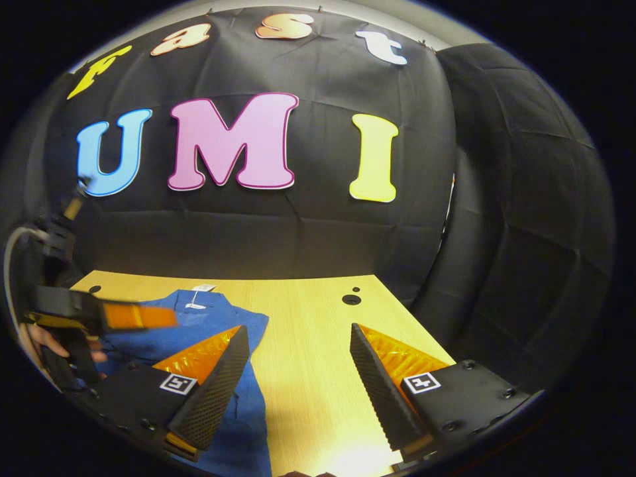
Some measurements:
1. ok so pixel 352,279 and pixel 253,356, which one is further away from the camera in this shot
Pixel 352,279
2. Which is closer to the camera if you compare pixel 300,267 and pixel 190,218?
Pixel 190,218
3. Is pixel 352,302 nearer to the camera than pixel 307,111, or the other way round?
Pixel 307,111
